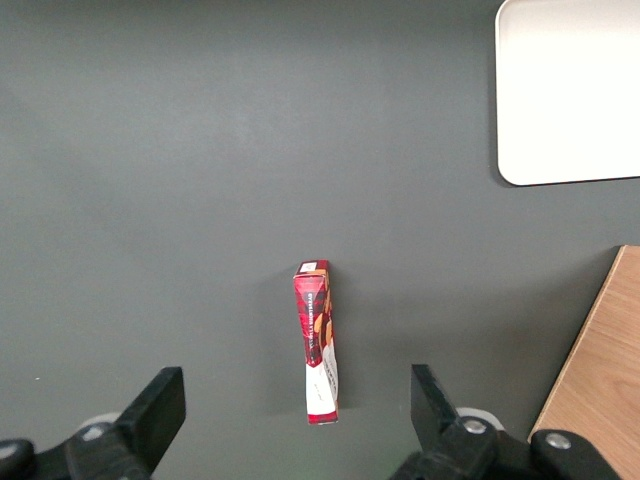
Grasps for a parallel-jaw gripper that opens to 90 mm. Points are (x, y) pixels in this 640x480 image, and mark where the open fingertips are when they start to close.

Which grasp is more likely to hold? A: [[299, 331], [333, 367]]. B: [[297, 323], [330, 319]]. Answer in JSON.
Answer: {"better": "B", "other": "slips"}

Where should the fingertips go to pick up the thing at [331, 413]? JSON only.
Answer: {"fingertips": [[292, 343], [338, 339]]}

